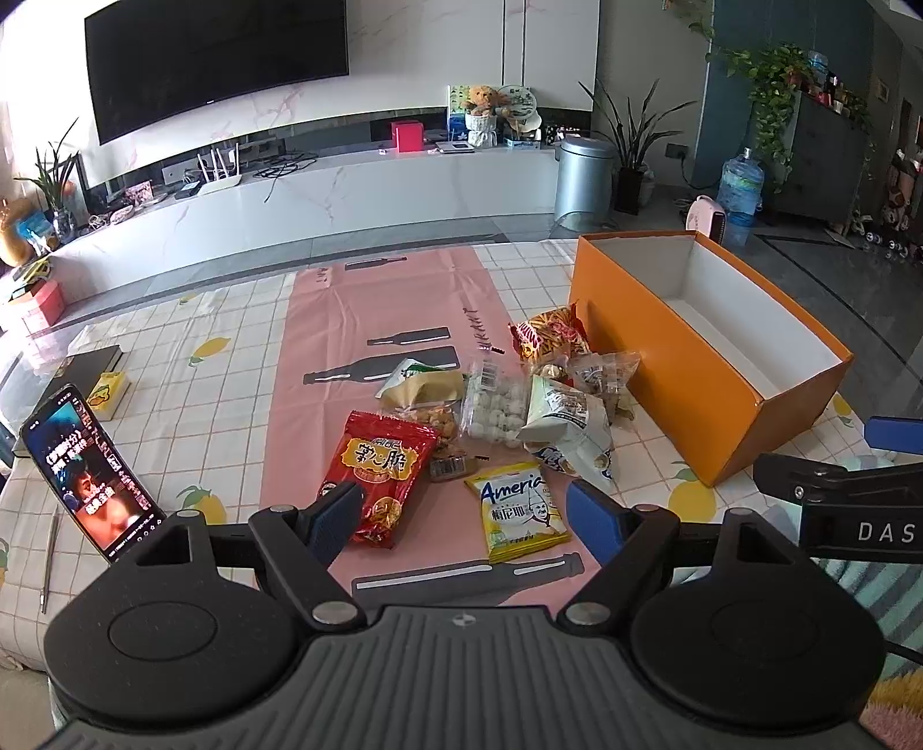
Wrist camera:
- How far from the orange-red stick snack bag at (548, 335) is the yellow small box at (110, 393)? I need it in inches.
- Just about 21.5 in.
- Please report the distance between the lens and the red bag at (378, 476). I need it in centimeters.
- 32.6 cm or so.
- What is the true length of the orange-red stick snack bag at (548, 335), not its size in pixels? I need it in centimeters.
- Somewhere around 8.1 cm.
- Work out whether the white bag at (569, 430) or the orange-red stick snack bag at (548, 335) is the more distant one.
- It would be the orange-red stick snack bag.
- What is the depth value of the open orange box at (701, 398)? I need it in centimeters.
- Roughly 34.3 cm from the viewpoint.
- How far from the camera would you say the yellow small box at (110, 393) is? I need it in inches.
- Maybe 16.1 in.
